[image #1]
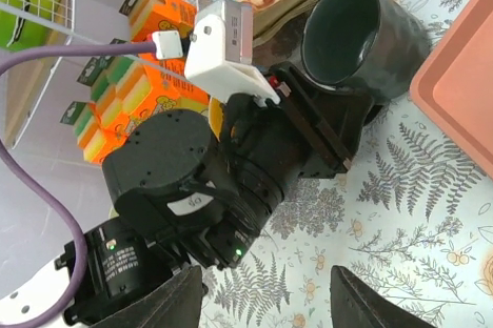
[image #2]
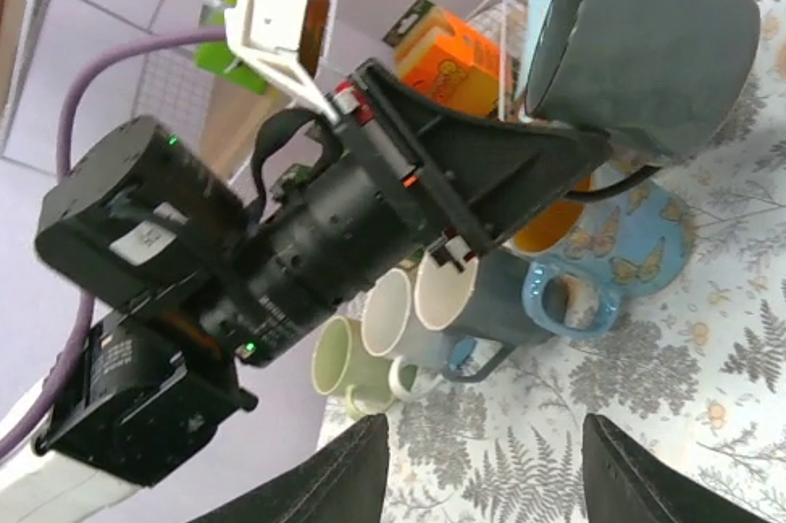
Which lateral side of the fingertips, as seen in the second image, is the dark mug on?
right
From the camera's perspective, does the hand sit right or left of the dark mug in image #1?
left
